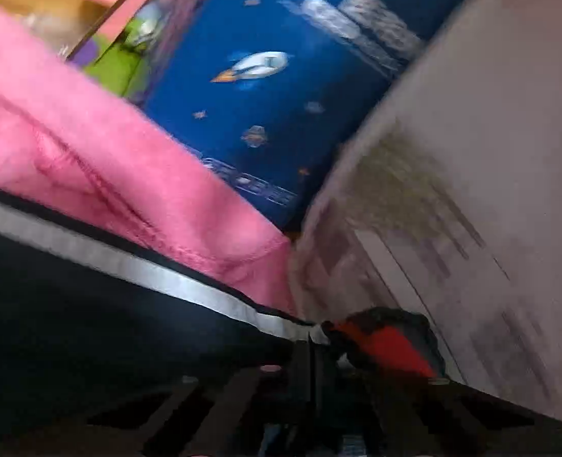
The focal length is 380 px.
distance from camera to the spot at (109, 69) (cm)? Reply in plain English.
The spot at (109, 69) has a depth from the camera of 22.0 cm.
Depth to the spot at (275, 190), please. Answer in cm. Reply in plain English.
By my estimate, the spot at (275, 190) is 18.2 cm from the camera.
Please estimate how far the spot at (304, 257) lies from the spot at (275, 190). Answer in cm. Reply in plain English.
The straight-line distance between the spot at (304, 257) and the spot at (275, 190) is 3.5 cm.
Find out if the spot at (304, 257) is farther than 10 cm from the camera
yes
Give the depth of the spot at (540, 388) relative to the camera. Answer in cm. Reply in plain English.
The spot at (540, 388) is at a depth of 8.1 cm.
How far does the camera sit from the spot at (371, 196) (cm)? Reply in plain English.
By my estimate, the spot at (371, 196) is 15.1 cm from the camera.
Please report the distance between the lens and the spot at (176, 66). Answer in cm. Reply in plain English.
The estimated depth of the spot at (176, 66) from the camera is 14.5 cm.
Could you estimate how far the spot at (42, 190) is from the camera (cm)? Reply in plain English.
The camera sees the spot at (42, 190) at a depth of 13.3 cm.
